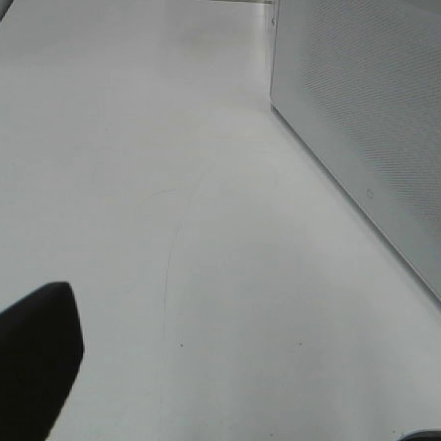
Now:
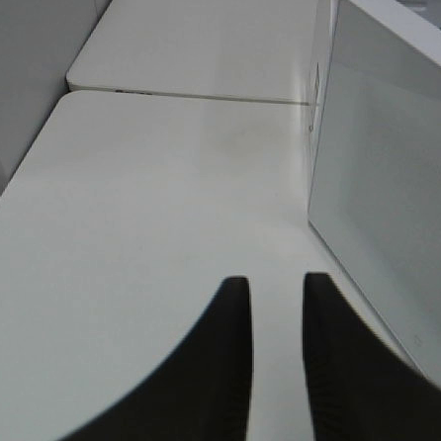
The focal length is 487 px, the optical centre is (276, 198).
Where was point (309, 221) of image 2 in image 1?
[272, 105]
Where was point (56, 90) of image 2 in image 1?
out of view
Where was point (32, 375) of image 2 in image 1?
[4, 238]
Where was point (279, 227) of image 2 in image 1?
[242, 113]
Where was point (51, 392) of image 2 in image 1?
[24, 252]
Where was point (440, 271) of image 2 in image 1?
[388, 120]
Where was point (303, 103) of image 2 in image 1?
[266, 1]
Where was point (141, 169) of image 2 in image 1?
[103, 62]
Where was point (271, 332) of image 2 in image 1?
[235, 201]
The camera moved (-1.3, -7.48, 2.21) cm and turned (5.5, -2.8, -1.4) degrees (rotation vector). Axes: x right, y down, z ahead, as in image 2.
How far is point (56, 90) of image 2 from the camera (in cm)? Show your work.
Same point in image 1: out of view, so can't triangulate
Depth by eye ≈ 66.0 cm
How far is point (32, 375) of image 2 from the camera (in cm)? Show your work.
Same point in image 1: (4, 238)
Lens distortion: small
Without the rotation = (4, 238) rotated by (-5.5, 2.8, 1.4) degrees = (30, 278)
Parallax in y = 278 - 375 = -97 px
Pixels from centre = 278 - 198 = 80 px
Depth = (focal length · move down - pixels from centre · move ahead) / parallax = (487 · (-7.48) - 80 · 2.21) / (-97) = (-3642.76 - 176.8) / (-97) = -3819.56 / (-97) = 39.4 cm
